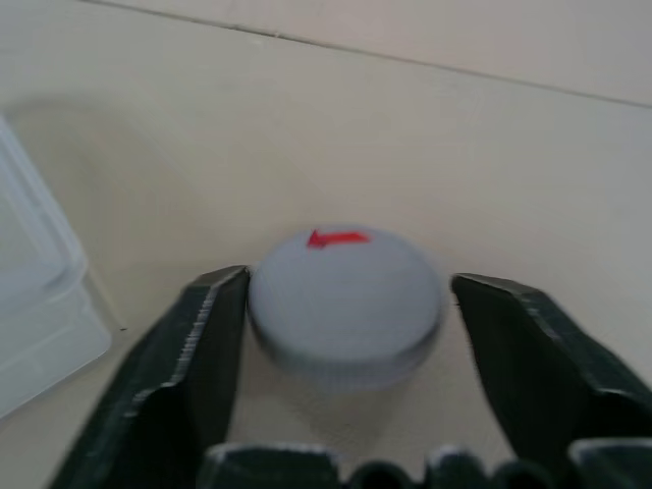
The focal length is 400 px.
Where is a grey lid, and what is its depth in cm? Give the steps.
Location: (347, 313)
Edge pixels: (250, 307), (443, 307)
Size in the image = 443 - 250 = 193 px
Real size: about 4.4 cm
Depth = focal length * real size / size in the image = 400 * 4.4 / 193 = 9.1 cm
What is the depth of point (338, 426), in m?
0.099
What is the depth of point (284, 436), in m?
0.097
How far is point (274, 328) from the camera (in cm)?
8.6
